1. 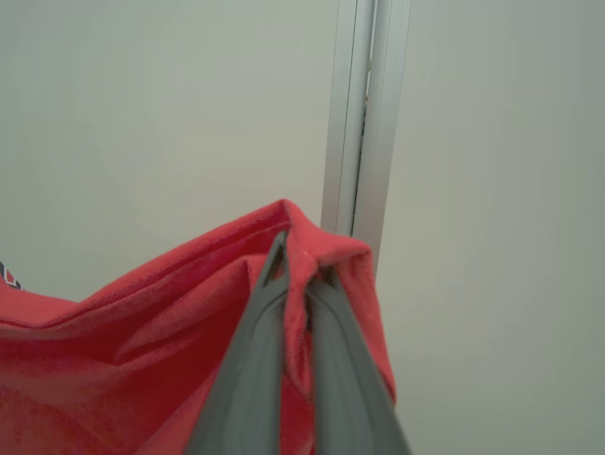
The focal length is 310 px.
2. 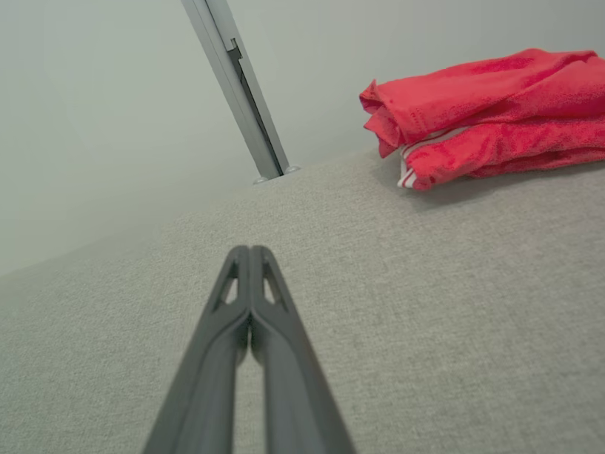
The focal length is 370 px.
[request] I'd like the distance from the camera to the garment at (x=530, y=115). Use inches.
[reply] 10.5
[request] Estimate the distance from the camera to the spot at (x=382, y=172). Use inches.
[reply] 14.5
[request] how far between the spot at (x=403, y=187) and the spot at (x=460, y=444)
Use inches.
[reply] 7.6
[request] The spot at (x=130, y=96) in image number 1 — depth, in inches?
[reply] 16.5
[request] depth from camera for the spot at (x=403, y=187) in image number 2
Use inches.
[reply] 12.1
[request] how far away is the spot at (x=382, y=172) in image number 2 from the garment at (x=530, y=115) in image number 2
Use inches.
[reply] 5.1
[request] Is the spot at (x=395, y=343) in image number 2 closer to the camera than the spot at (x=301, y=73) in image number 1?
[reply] yep
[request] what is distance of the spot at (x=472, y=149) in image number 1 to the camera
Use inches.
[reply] 12.3
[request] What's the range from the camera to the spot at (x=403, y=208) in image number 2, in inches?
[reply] 11.9
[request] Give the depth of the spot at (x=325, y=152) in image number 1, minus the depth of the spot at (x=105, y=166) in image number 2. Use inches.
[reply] -14.8
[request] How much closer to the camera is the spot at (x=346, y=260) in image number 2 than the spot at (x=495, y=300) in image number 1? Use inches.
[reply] 2.3
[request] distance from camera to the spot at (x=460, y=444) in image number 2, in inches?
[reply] 6.4
